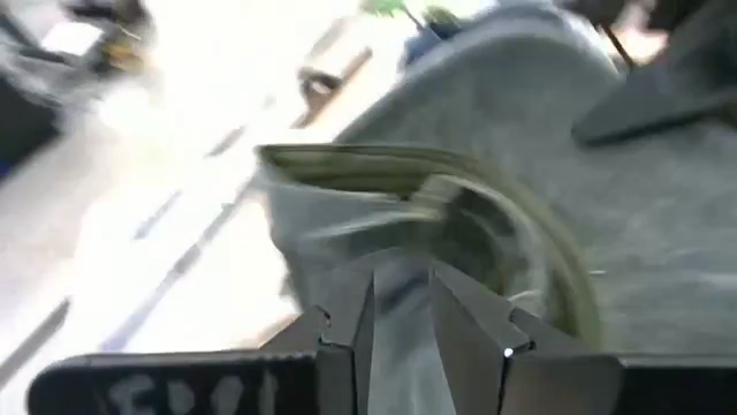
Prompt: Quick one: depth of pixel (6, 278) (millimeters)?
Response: Approx. 1624 mm

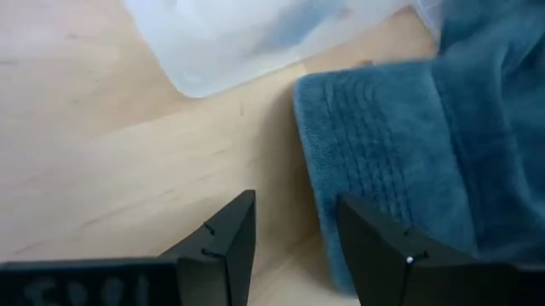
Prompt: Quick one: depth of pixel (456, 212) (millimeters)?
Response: Approx. 130 mm

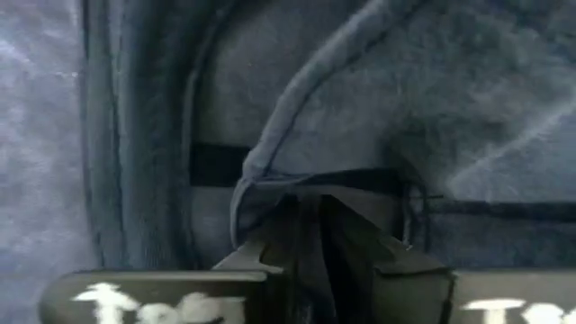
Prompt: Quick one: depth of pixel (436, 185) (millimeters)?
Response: Approx. 112 mm

